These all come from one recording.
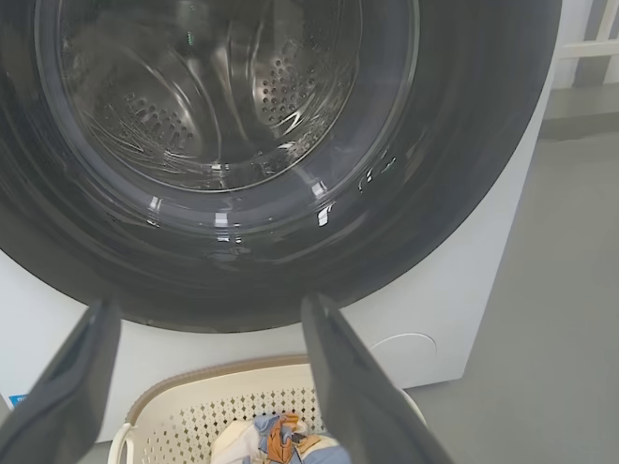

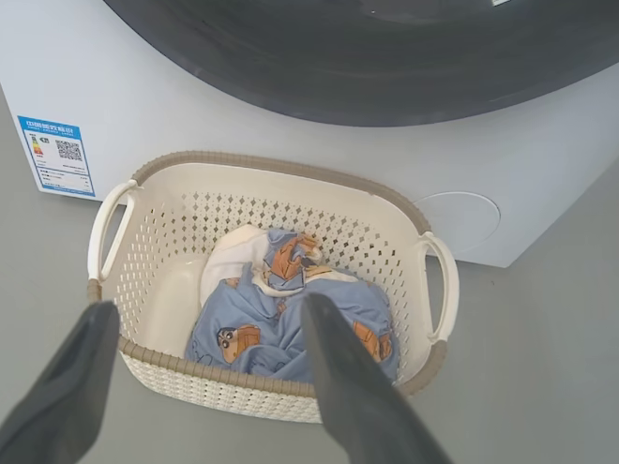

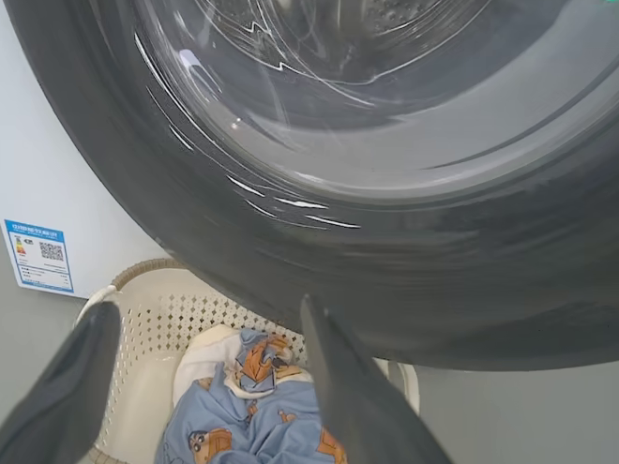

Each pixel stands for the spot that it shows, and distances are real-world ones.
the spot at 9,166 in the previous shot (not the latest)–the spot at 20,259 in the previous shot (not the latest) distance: 15 centimeters.
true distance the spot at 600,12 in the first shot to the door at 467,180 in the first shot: 135 centimeters.
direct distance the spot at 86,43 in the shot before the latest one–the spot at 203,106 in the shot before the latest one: 11 centimeters.
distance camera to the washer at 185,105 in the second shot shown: 41 centimeters.
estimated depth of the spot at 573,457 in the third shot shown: 59 centimeters.
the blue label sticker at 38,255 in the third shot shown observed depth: 47 centimeters.
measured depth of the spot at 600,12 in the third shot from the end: 143 centimeters.
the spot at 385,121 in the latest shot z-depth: 40 centimeters.
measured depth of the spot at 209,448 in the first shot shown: 54 centimeters.
